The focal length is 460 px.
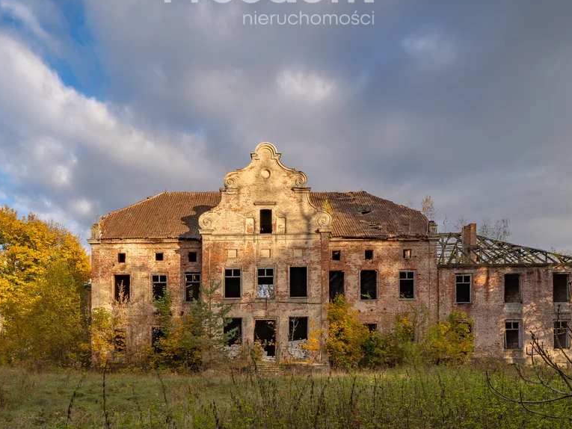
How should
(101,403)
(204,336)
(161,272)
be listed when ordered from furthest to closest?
(161,272) → (204,336) → (101,403)

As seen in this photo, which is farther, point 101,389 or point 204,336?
point 204,336

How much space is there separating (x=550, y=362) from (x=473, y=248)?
24488 mm

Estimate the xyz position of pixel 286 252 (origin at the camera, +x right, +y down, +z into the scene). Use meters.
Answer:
(0.02, 1.91, 23.24)

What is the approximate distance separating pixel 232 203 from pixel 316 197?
6.73 meters

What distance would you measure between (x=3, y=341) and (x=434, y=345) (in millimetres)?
24219

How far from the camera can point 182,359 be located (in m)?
21.4

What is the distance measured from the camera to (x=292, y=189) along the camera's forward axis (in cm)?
2350

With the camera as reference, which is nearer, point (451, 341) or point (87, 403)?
point (87, 403)

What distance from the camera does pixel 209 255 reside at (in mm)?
23103

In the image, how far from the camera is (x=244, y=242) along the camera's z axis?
23282mm

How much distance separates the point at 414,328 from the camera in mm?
23829

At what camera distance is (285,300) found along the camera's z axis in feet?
75.5

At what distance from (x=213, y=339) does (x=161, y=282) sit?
523 cm

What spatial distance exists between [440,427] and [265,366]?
14451 mm

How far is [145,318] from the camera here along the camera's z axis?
24405 millimetres

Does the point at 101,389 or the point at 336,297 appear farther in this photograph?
the point at 336,297

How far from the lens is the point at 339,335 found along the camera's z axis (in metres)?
22.4

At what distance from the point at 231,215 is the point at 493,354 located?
1559 cm

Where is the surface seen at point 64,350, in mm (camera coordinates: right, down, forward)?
(-10989, 6742, 22405)

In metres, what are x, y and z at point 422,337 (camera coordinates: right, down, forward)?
(6.86, 6.24, 23.63)

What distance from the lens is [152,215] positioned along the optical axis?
26321mm

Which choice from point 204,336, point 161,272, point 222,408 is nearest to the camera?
point 222,408
